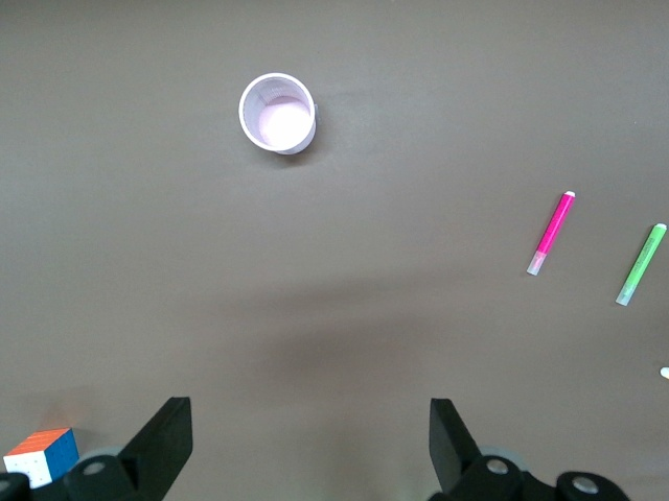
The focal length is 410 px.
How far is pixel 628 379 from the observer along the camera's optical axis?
0.64 meters

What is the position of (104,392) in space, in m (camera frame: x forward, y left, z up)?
(0.636, 0.370, -0.219)

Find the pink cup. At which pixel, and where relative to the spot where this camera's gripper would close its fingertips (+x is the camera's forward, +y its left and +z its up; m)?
(277,114), offset (0.390, 0.072, 0.256)

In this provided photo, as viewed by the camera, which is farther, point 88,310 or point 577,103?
point 88,310

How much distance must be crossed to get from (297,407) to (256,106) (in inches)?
17.83

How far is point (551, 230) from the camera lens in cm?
58.7

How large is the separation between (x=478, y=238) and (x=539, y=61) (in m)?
0.26

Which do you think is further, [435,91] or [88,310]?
[88,310]

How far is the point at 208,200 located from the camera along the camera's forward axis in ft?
1.91

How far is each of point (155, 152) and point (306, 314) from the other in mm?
319

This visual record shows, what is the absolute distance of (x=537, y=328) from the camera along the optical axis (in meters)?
0.62

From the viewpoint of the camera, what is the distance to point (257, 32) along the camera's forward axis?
0.54 m

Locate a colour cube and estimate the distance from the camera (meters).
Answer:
(42, 455), 0.585 meters

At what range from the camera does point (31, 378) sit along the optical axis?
630 millimetres

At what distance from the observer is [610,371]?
633 millimetres

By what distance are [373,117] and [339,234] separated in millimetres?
171

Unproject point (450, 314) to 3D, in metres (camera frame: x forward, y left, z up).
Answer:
(0.615, -0.170, -0.091)

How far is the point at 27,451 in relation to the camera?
59.2 centimetres

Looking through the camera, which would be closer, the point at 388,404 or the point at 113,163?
the point at 113,163
